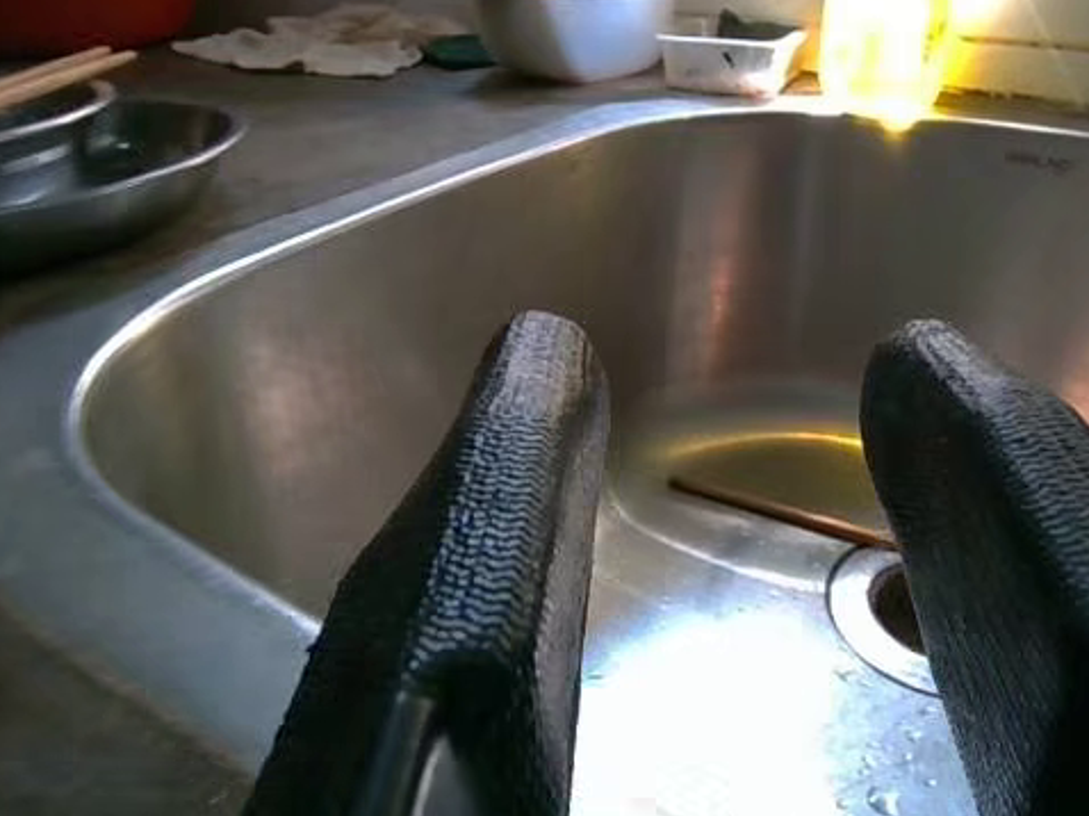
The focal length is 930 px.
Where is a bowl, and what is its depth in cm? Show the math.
Pixel: (568, 37)
Edge pixels: (484, 38), (655, 36)
Apparent size = √((655 - 484)² + (38 - 36)²) = 171 px
Real size ≈ 10.6 cm
Distance = focal length × real size / apparent size = 930 × 10.6 / 171 = 57.6 cm
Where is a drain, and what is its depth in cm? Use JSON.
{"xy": [871, 607], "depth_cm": 43.6}
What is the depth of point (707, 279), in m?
0.521
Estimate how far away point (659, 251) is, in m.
0.500
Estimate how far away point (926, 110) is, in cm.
51.1
